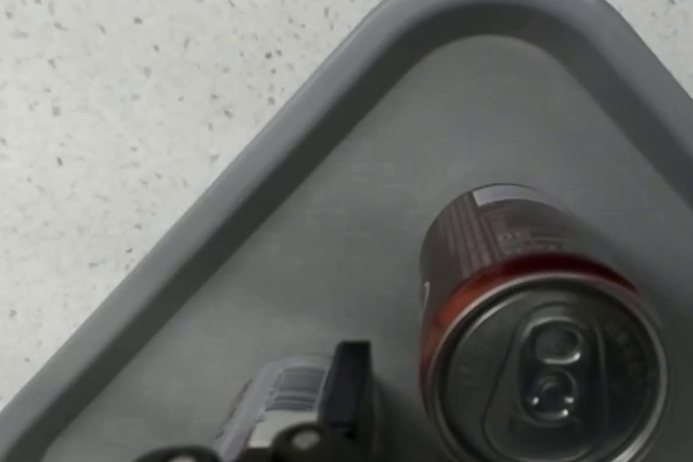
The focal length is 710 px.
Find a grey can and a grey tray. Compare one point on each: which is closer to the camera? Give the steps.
Grey can: pixel (542, 353), depth: about 15.2 cm
Grey tray: pixel (494, 83), depth: about 23.5 cm
Compare the depths: 15.2 < 23.5
Answer: grey can
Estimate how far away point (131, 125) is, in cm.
24.0
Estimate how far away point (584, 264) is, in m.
0.150
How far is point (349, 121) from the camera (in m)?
0.234
